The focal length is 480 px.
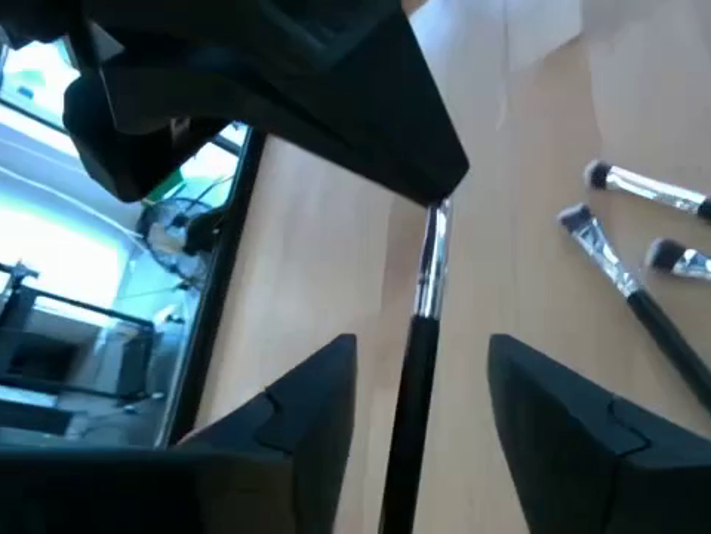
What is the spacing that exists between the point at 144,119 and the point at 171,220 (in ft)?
9.699

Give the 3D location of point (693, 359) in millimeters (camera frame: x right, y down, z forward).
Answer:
(111, 30, 150)

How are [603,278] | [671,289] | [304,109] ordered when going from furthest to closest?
[603,278] > [671,289] > [304,109]

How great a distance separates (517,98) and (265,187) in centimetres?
34.0

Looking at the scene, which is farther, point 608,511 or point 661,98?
point 661,98

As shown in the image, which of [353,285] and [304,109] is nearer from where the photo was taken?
[304,109]

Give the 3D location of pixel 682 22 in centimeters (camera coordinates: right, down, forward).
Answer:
(14.8, -11.1, 20.8)

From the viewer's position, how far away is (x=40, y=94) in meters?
4.022

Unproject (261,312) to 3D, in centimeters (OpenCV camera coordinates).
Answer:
(-8.3, 4.0, 43.3)

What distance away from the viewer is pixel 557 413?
79 mm

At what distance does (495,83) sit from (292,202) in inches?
9.46

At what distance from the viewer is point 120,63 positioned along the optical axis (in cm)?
12.0

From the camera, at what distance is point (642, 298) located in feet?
0.557

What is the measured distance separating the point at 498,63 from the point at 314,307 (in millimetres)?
212

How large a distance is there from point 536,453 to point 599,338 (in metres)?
0.110

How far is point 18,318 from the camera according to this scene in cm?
296.3

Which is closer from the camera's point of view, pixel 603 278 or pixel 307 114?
pixel 307 114

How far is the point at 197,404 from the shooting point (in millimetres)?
456

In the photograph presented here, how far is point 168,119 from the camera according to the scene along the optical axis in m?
0.131

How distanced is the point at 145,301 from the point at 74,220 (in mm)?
898

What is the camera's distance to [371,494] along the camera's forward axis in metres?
0.244

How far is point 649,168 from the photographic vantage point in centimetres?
19.3

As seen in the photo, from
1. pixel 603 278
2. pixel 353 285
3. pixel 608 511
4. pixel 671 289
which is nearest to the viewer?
pixel 608 511
